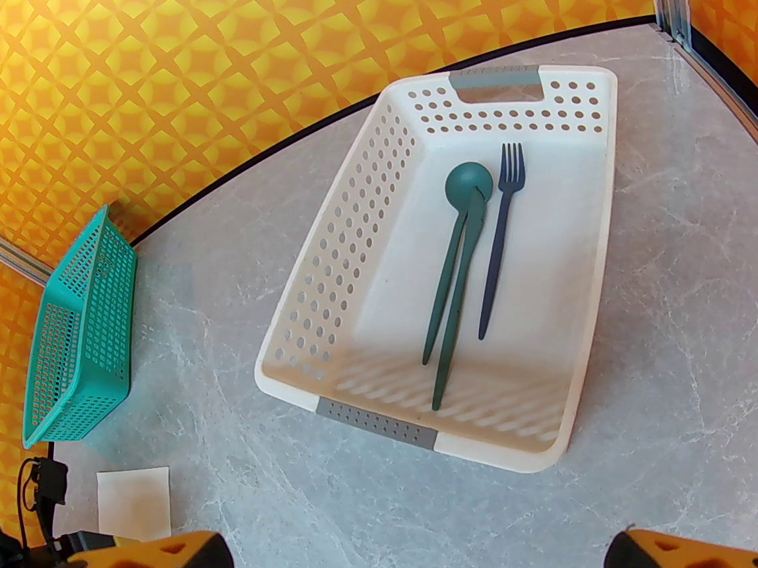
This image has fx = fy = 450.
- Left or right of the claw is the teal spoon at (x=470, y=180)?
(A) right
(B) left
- A
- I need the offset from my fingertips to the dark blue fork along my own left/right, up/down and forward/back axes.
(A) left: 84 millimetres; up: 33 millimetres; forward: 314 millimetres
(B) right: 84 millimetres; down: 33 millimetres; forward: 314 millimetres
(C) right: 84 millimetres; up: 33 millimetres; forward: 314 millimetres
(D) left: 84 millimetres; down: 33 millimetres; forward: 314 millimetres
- C
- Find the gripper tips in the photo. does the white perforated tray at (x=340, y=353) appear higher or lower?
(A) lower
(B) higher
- B
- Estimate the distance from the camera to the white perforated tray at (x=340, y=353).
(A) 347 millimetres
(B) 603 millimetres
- A
